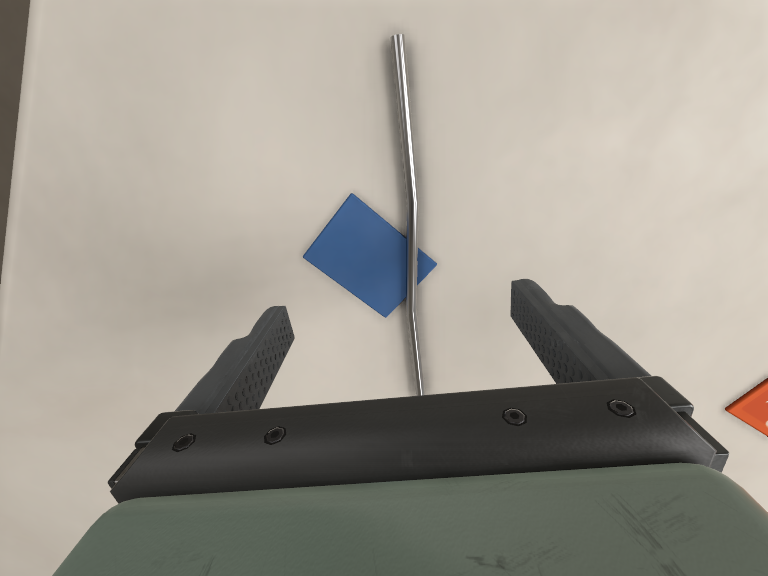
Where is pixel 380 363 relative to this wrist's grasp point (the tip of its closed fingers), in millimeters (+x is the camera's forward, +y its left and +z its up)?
(116, 10, -54)

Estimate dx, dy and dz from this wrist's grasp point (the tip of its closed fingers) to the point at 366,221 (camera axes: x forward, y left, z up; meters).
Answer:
(0.061, 0.019, 0.057)

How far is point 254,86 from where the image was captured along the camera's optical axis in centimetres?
19.4

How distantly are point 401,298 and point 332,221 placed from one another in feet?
0.253

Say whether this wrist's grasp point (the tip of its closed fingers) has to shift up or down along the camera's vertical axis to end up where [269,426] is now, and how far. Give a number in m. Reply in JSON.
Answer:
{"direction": "down", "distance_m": 0.020}

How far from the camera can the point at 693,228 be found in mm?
226

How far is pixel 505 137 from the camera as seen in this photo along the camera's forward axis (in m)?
0.204

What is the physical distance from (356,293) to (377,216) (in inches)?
2.41

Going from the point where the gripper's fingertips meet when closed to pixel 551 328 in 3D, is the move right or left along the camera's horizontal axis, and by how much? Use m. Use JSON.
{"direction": "right", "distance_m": 0.053}

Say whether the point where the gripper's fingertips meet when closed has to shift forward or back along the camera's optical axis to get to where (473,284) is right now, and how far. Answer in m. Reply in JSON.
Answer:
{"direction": "forward", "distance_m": 0.083}

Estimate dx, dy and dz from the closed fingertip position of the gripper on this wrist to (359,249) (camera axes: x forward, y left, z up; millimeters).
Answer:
(70, 25, 39)

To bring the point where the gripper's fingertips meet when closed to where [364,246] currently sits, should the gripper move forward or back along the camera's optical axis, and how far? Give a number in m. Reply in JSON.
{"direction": "forward", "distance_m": 0.069}

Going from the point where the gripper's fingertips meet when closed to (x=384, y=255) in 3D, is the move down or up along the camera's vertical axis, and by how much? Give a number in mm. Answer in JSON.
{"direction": "up", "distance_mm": 35}

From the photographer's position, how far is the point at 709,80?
19.0 cm

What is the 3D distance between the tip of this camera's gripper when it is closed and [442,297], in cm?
9.6

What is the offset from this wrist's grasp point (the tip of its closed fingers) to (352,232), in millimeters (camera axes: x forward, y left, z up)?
(65, 29, 50)

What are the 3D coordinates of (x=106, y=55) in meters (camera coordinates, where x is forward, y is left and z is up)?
(0.189, 0.162, 0.136)

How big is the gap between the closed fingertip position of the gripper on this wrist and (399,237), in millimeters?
81

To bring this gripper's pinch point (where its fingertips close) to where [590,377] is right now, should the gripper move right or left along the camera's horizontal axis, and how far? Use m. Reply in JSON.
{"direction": "right", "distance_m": 0.052}

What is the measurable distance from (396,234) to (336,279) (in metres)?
0.056
